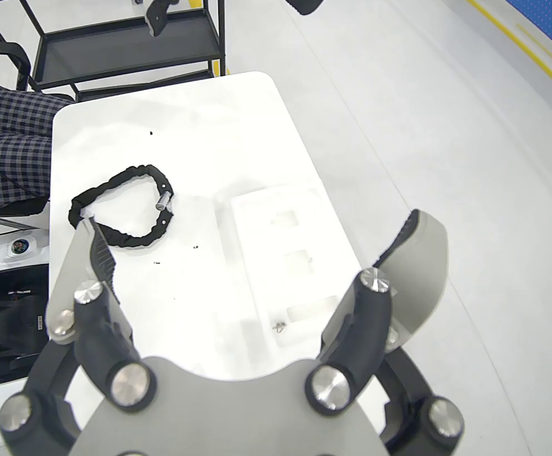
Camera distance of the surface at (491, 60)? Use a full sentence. The distance between the camera and the surface at (491, 60) comes out to 6.6 feet.
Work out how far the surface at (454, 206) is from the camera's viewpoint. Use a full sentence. The camera sees the surface at (454, 206) at a depth of 4.7 feet.
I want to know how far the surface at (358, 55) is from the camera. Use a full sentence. The distance between the camera and the surface at (358, 55) comes out to 5.9 feet.
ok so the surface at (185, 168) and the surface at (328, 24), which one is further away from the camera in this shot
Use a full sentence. Comparing how far the surface at (185, 168) and the surface at (328, 24) are from the camera, the farther is the surface at (328, 24).
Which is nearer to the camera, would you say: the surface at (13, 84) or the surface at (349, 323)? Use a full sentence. For the surface at (13, 84) versus the surface at (349, 323), closer to the camera is the surface at (349, 323).
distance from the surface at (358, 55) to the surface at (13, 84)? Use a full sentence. In the real scene, the surface at (358, 55) and the surface at (13, 84) are separated by 7.6 feet, point to point.
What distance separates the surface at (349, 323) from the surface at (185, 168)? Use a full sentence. The direct distance between the surface at (349, 323) and the surface at (185, 168) works out to 1.9 feet.
